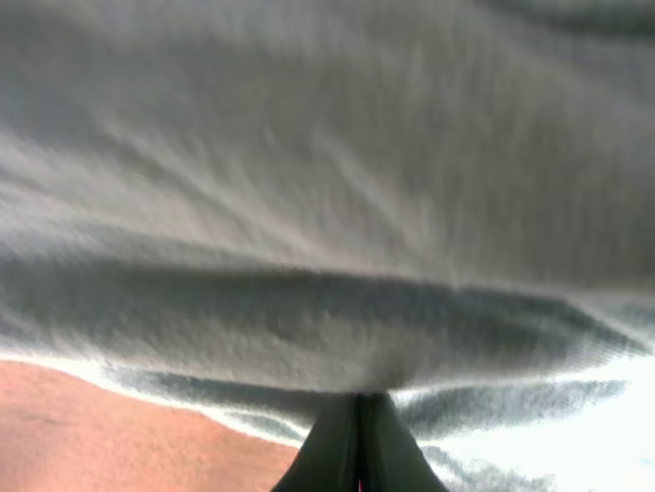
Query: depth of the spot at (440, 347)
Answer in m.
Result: Roughly 0.086 m
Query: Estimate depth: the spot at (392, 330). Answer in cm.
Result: Roughly 8.6 cm
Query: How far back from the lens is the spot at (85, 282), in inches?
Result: Roughly 3.9 in
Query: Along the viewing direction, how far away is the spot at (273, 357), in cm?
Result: Roughly 9.4 cm
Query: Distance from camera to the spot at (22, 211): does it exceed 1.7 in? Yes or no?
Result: Yes
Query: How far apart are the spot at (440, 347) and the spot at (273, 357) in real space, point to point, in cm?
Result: Roughly 3.4 cm
